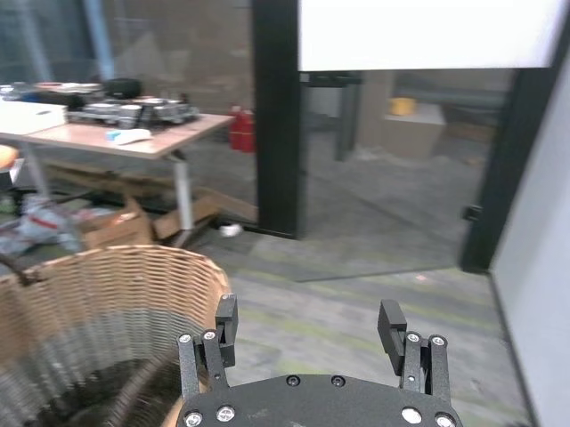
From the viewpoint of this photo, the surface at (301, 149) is 181.0 centimetres away.
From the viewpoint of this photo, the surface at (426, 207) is 175.0 centimetres away.
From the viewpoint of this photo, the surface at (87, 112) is 173.6 centimetres away.
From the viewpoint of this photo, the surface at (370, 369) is 136.6 centimetres away.
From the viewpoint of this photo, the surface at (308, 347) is 146.7 centimetres away.
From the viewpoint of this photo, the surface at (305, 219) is 203.7 centimetres away.
